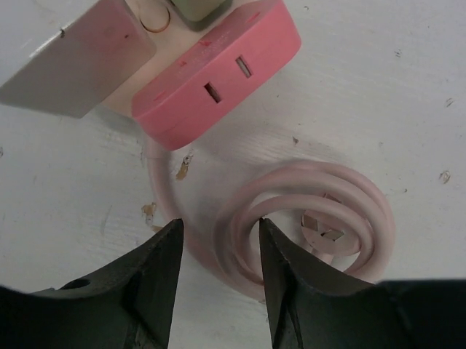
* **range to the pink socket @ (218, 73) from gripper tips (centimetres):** 8.3
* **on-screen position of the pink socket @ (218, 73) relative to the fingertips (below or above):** above
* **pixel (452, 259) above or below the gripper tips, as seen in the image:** below
